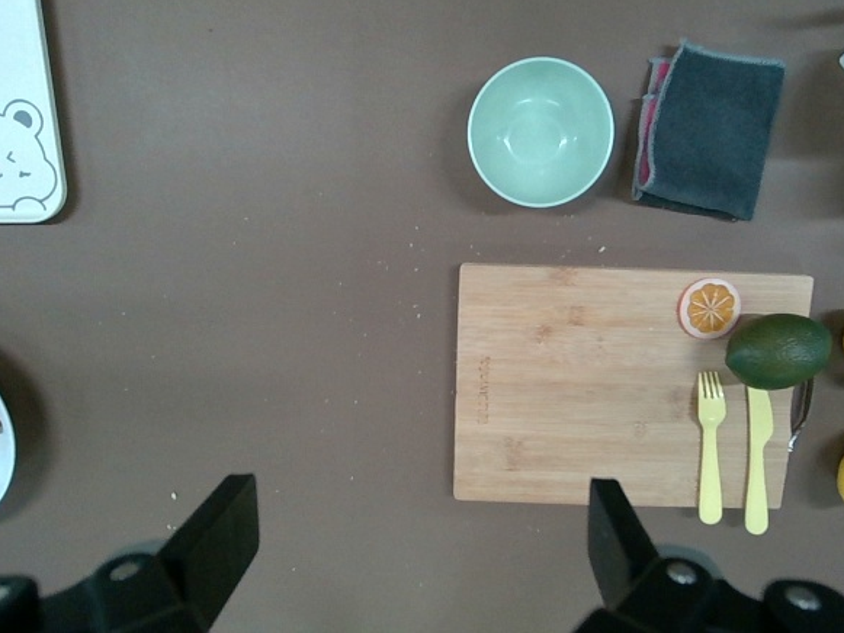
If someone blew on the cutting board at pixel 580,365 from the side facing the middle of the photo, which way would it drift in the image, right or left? Right
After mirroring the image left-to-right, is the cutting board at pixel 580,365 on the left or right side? Left
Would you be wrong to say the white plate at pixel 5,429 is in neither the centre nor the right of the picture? No
